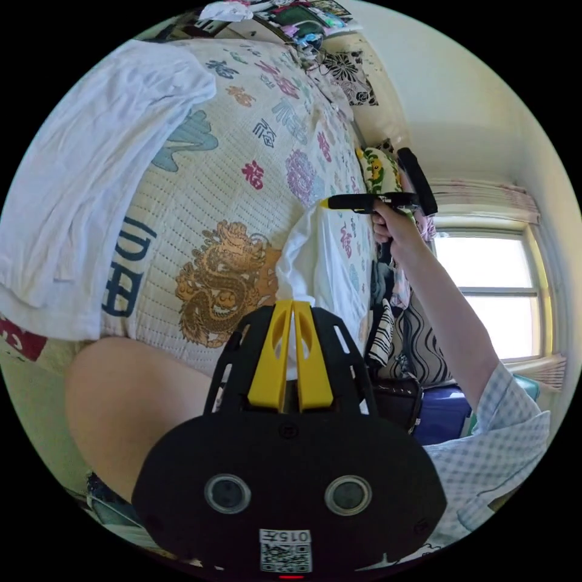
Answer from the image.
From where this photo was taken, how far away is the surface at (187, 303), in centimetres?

That's 16.0 cm.

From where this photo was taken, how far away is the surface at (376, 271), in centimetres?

That's 100.1 cm.

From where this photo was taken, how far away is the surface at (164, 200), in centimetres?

That's 12.2 cm.

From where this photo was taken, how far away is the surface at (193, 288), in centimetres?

That's 16.4 cm.

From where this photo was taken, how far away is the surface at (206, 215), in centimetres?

That's 16.9 cm.

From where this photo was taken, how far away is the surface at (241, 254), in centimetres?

That's 21.7 cm.

